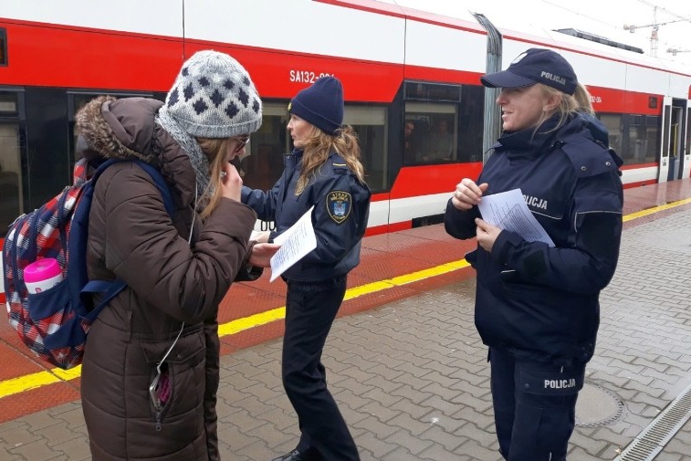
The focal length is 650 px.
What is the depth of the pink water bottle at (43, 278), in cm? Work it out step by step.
Endpoints: (24, 283), (61, 268)
Physical size ≈ 10.8 cm
Apparent size = sqrt((61 - 24)^2 + (283 - 268)^2) = 40 px
Depth = focal length * physical size / apparent size = 650 * 10.8 / 40 = 175.5 cm
